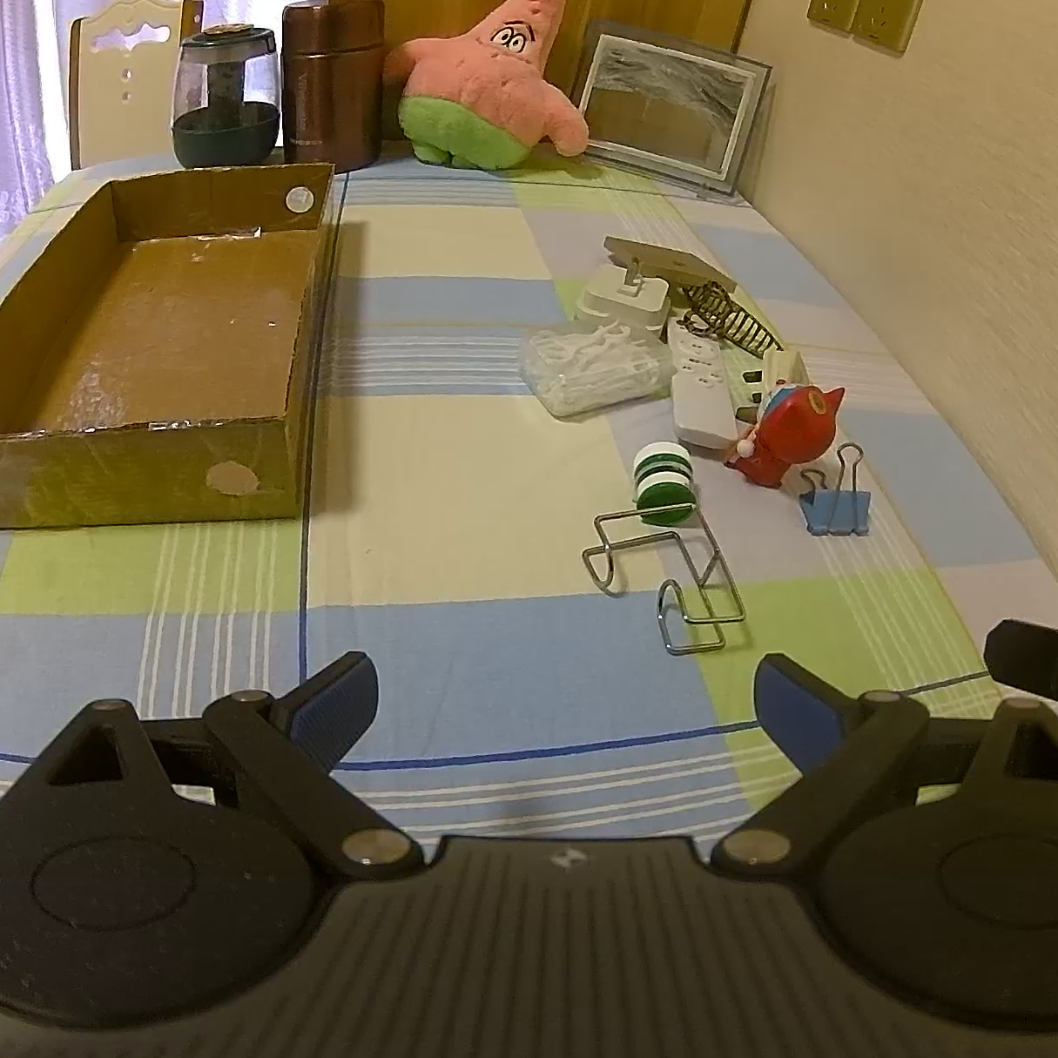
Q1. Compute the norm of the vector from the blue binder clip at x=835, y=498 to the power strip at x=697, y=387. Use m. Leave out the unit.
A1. 0.110

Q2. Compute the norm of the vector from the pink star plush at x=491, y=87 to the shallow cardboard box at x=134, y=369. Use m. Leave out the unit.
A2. 0.435

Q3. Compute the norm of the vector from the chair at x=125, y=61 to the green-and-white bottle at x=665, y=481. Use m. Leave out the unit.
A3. 1.415

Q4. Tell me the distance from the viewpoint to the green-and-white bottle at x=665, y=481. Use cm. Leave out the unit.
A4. 31.8

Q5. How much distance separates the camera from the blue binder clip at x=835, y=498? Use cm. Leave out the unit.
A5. 35.0

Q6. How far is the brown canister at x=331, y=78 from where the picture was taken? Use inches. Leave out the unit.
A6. 20.7

